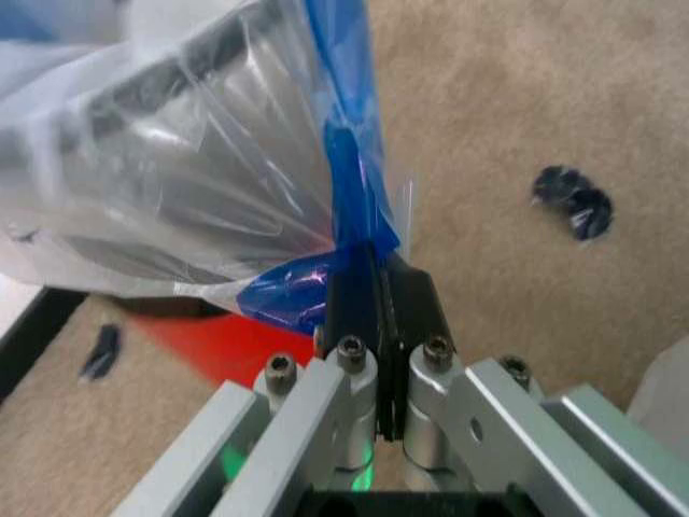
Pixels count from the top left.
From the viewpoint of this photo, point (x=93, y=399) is 442 millimetres away.
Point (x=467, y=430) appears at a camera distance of 81 millimetres.
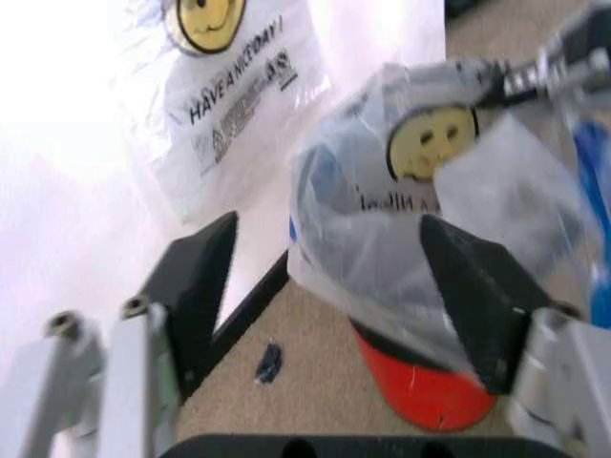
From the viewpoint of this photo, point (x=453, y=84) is 296 millimetres away.
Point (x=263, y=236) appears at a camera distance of 598 millimetres.
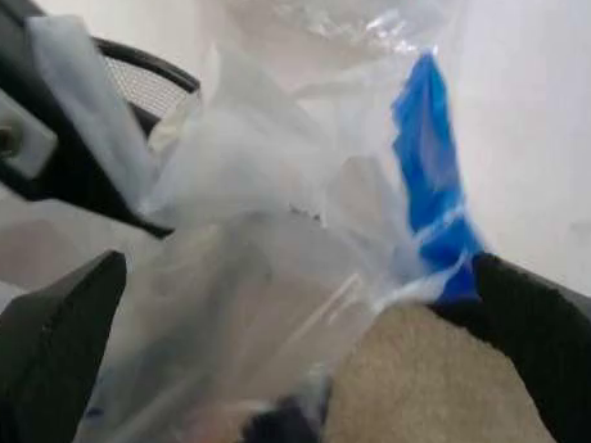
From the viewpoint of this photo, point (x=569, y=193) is 450 millimetres away.
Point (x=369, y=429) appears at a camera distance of 450 millimetres.
